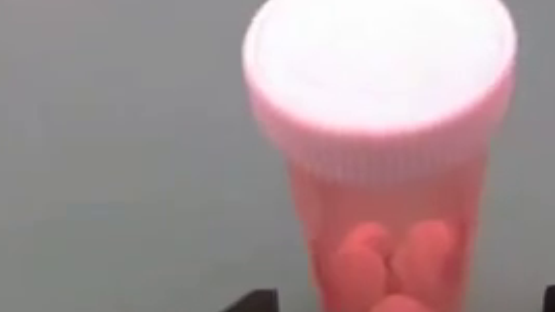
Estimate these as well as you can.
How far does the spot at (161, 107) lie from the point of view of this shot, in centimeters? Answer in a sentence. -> In this image, the depth of the spot at (161, 107) is roughly 14.8 centimeters.
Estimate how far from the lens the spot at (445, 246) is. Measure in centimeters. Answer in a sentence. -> The camera is separated from the spot at (445, 246) by 7.4 centimeters.
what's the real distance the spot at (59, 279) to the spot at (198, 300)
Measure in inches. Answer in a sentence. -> A straight line from the spot at (59, 279) to the spot at (198, 300) would be 1.1 inches long.
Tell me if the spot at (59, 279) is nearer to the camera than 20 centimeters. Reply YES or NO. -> YES.
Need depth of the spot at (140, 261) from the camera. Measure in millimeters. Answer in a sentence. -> The camera sees the spot at (140, 261) at a depth of 123 millimeters.
